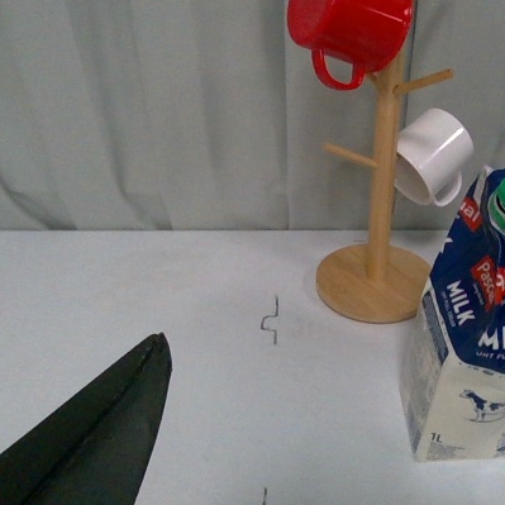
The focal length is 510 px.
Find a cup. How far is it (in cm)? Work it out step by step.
Pixel: (436, 146)
Opposite edges: (415, 201), (446, 112)
Apparent span = √((446 - 415)² + (201 - 112)²) = 94 px
True span ≈ 9.1 cm
Distance = focal length × true span / apparent span = 510 × 9.1 / 94 = 49.4 cm
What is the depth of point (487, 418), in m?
0.32
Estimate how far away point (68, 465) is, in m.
0.07
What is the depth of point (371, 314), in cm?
48.6
